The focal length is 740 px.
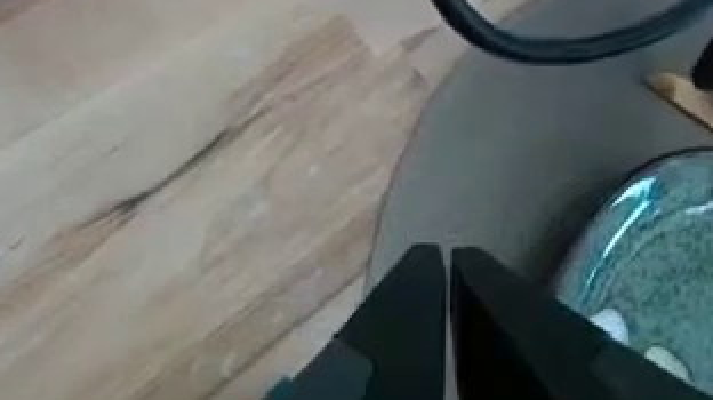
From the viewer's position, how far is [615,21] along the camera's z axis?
34.1cm

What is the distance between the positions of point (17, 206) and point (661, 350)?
0.255m

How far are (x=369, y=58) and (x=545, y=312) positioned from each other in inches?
8.78

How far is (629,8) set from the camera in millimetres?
345

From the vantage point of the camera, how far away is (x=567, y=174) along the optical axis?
318 millimetres

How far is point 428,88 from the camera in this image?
0.300 meters

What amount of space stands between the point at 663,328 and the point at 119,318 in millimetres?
219

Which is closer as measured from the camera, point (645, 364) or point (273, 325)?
point (645, 364)

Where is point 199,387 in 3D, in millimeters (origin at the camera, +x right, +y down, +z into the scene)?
(-52, 62, 254)

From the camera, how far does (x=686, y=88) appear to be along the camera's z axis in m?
0.351

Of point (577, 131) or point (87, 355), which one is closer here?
point (87, 355)

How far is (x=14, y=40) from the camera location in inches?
9.77

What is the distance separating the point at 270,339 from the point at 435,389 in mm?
204

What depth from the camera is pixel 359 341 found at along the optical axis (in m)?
0.074

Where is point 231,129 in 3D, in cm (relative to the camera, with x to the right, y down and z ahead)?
(-4.5, -2.6, 27.0)

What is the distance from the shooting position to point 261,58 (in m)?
0.278

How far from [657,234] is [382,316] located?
0.270 m

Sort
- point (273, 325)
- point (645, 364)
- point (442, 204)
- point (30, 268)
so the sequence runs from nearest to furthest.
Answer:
point (645, 364) < point (30, 268) < point (273, 325) < point (442, 204)

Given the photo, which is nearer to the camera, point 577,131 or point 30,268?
point 30,268

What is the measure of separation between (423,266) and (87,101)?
0.191m

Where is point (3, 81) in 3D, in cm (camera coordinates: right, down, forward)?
(-11.6, -3.9, 24.5)

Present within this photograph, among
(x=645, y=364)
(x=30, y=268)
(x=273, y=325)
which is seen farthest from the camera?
(x=273, y=325)

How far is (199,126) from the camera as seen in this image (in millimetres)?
266
